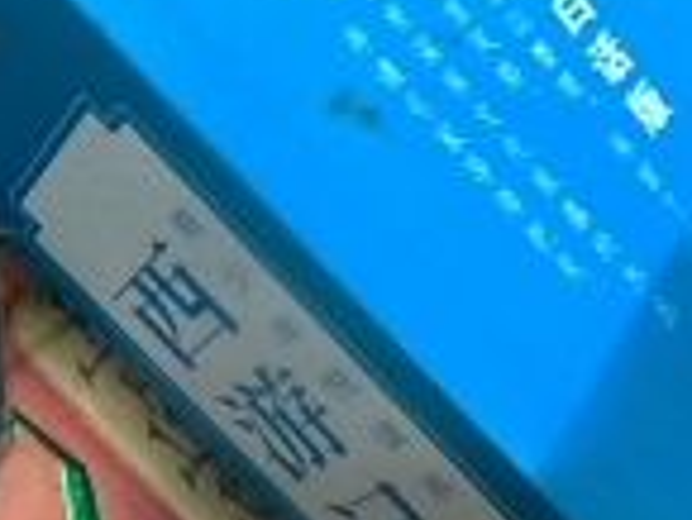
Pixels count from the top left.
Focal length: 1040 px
> how far away is the spot at pixel <479, 512> from the camera in this shot
a. 9 centimeters
b. 5 centimeters
a. 9 centimeters
> how far away is the spot at pixel <274, 155> from the camera in this shot
a. 9 centimeters
b. 18 centimeters
a. 9 centimeters
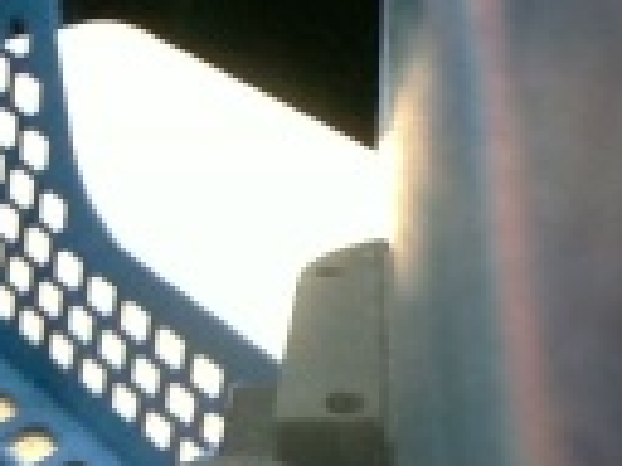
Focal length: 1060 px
> how far away is the spot at pixel <7, 332> from the camera in this shot
a. 19 centimeters
b. 41 centimeters
c. 4 centimeters
d. 9 centimeters
b. 41 centimeters
> how far away is the spot at pixel <167, 293> from the camera in this shot
a. 58 centimeters
b. 12 centimeters
c. 20 centimeters
d. 34 centimeters
d. 34 centimeters
